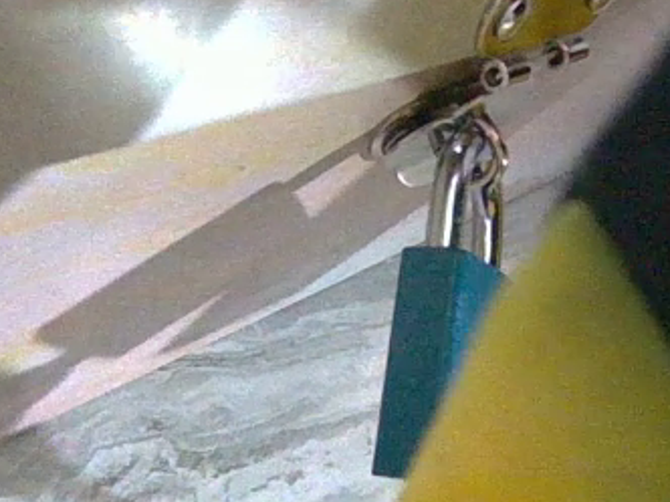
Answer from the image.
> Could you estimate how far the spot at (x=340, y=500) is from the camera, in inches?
5.0 in.
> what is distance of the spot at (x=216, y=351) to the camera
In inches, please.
5.2 in.
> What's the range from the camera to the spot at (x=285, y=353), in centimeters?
13.7 cm.
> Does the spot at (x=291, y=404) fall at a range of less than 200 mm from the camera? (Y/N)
Y.
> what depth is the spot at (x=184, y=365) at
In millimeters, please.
129 mm.
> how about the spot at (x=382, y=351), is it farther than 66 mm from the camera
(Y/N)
Y.
